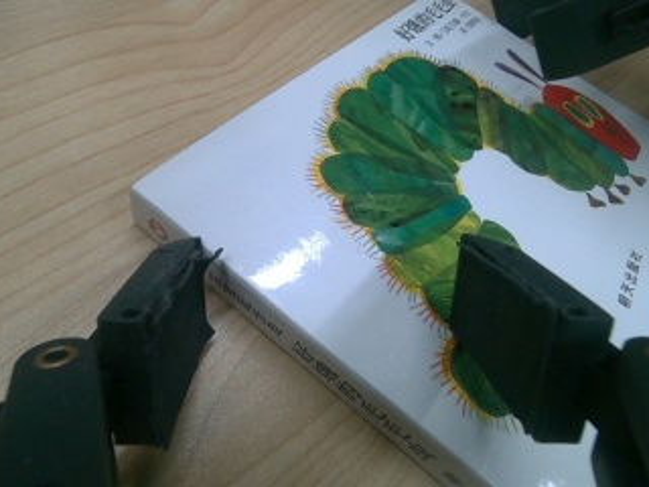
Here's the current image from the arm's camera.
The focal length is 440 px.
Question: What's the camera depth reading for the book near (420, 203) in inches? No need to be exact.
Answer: 4 inches

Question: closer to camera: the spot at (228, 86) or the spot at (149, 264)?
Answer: The spot at (149, 264)

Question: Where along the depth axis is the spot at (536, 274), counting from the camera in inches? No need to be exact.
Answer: 3 inches

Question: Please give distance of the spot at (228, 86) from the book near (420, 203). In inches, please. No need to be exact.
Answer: 3 inches

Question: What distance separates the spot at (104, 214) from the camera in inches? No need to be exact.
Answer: 4 inches

